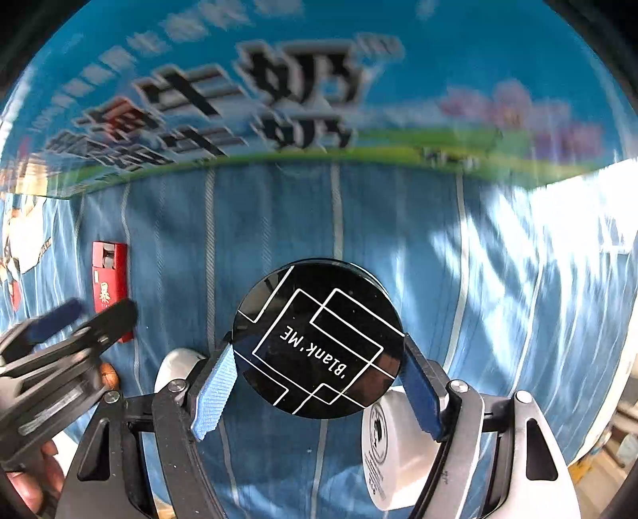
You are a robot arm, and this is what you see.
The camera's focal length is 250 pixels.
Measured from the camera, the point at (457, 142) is 68mm away.
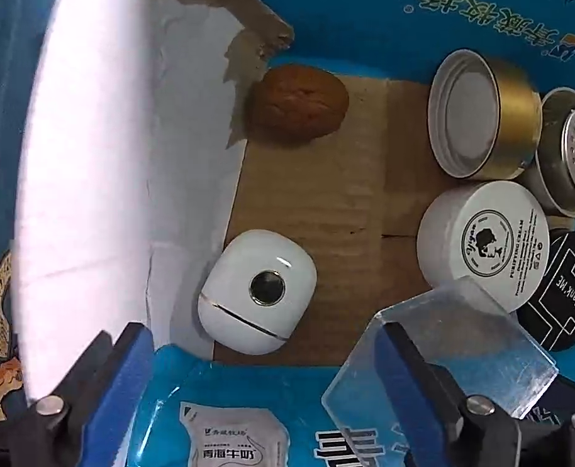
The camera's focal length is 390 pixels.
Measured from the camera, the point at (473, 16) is 145mm away.
